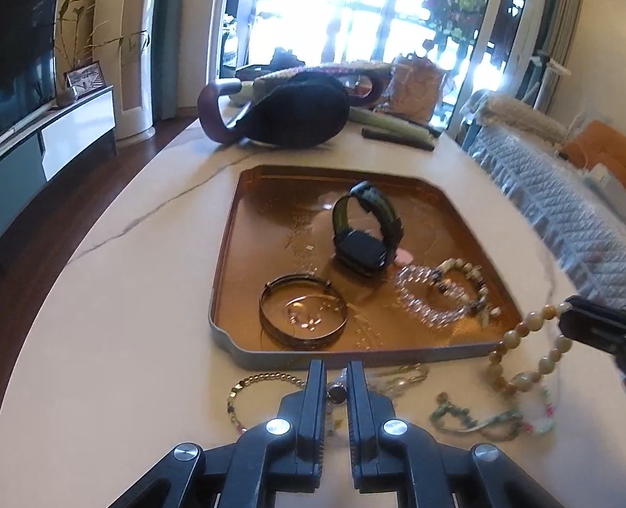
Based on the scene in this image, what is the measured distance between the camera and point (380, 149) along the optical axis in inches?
19.72

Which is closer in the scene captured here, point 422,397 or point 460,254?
point 422,397

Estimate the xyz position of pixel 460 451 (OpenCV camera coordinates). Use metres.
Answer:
(0.042, 0.055, 0.063)

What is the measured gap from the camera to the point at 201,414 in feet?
0.48

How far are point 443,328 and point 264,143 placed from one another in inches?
14.72

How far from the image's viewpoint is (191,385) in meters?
0.16

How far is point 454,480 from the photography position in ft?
0.18

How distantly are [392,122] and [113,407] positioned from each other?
2.185ft

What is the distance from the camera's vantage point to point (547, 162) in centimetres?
89.4

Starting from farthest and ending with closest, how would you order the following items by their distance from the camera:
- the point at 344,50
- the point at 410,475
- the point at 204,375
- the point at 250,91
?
the point at 344,50 > the point at 250,91 > the point at 204,375 > the point at 410,475

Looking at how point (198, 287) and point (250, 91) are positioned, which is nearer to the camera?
point (198, 287)

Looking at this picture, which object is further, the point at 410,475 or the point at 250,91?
the point at 250,91

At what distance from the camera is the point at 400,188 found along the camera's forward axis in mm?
378

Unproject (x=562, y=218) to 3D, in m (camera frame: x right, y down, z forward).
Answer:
(0.887, -0.163, 0.796)

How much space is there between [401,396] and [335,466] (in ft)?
0.21

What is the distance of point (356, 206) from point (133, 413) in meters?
0.29

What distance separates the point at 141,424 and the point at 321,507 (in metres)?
0.11

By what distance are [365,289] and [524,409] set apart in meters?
0.16

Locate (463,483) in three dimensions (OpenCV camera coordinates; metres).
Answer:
(0.039, 0.059, 0.053)

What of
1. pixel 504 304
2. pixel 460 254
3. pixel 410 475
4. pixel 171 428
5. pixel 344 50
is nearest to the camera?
pixel 410 475

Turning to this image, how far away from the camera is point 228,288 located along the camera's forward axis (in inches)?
8.58

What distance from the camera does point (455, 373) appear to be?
18.3 centimetres

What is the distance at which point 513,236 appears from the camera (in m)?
0.35
